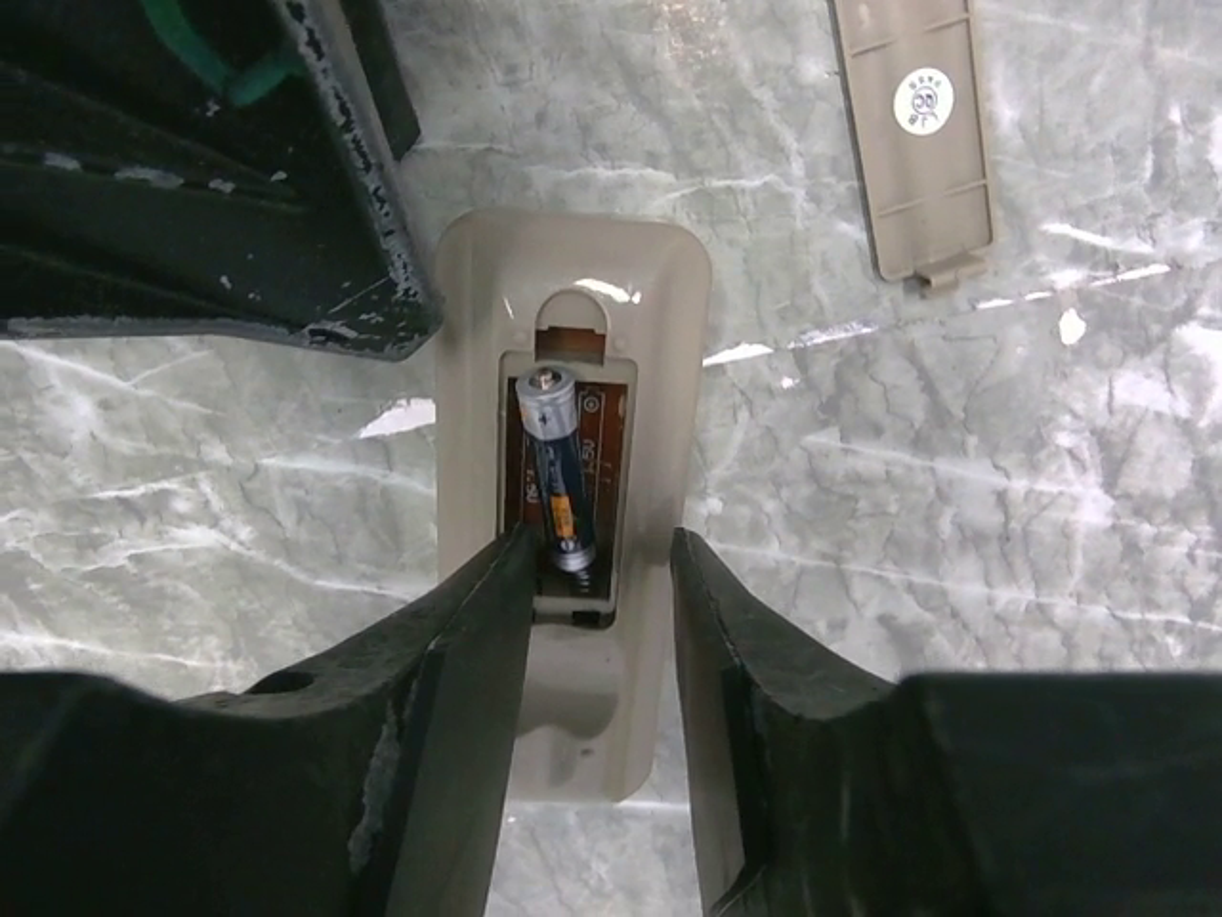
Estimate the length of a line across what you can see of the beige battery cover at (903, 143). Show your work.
True size ≈ 2.4 cm
Opposite edges: (859, 148), (984, 135)
Size in the image = √((984 − 859)² + (148 − 135)²) = 126 px
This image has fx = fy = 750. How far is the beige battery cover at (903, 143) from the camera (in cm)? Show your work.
Distance from the camera = focal length × true size ÷ size in the image = 750 × 2.4 ÷ 126 = 14.3 cm
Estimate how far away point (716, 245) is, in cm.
14.7
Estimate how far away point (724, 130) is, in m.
0.140
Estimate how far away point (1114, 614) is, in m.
0.186
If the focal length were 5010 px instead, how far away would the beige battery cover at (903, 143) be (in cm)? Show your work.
Distance from the camera = focal length × true size ÷ size in the image = 5010 × 2.4 ÷ 126 = 95.4 cm
